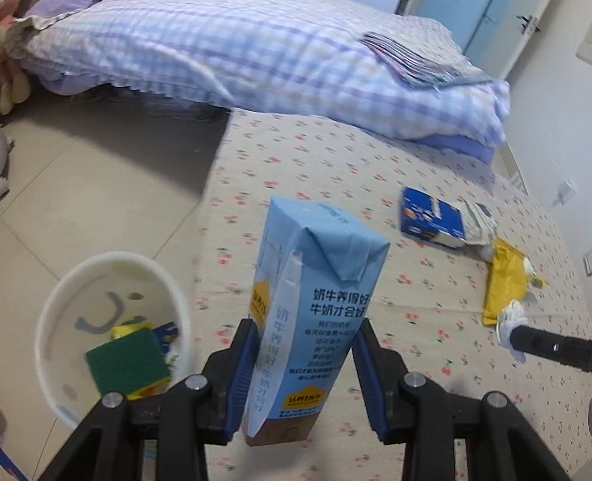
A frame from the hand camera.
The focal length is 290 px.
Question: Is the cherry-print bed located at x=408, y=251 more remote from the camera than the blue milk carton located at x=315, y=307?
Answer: yes

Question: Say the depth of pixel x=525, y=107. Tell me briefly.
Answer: Roughly 1319 millimeters from the viewpoint.

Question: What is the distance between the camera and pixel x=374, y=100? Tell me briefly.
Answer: Roughly 413 millimeters.

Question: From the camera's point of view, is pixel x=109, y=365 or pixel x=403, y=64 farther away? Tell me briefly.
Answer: Probably pixel x=403, y=64.

